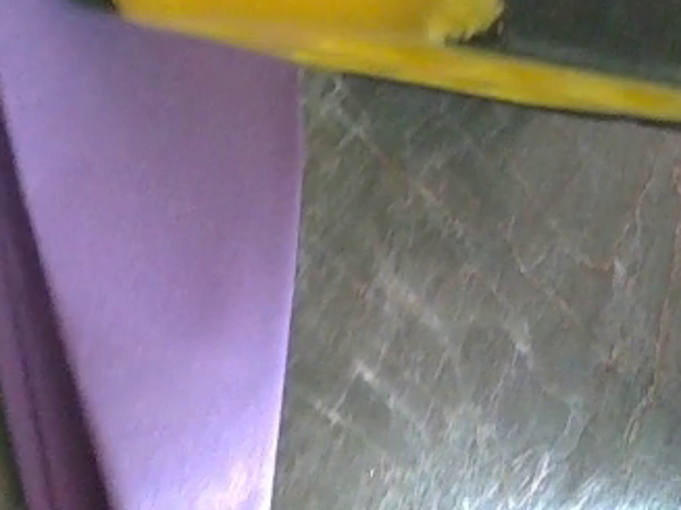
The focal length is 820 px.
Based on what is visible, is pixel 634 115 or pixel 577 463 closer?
pixel 634 115

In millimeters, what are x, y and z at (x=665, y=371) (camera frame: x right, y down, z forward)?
(67, 24, 167)

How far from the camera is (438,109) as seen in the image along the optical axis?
12.1cm

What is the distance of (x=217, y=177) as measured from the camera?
0.298 ft

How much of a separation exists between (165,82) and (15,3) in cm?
1.7

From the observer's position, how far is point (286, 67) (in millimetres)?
99

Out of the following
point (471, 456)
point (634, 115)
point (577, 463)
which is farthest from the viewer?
point (577, 463)

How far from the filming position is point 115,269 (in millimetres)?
81

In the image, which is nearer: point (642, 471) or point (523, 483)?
point (523, 483)

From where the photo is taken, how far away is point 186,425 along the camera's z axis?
0.086 meters

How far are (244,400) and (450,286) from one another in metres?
0.041

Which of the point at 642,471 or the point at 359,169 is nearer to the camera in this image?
the point at 359,169

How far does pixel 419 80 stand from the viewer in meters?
0.087

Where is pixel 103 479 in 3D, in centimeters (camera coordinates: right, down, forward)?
(-2.3, 2.2, 7.8)

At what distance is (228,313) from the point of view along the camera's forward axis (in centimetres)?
9.1

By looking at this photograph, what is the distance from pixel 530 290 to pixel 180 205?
2.68 inches

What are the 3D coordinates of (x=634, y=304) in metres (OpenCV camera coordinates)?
(0.057, 0.010, 0.159)

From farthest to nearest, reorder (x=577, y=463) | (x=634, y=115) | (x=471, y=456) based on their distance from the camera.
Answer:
1. (x=577, y=463)
2. (x=471, y=456)
3. (x=634, y=115)

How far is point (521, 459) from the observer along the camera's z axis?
0.424 ft

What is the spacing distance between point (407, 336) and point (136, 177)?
4.6 centimetres

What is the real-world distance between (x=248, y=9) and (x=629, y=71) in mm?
29

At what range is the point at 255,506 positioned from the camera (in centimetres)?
9.1

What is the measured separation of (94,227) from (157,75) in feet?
0.058
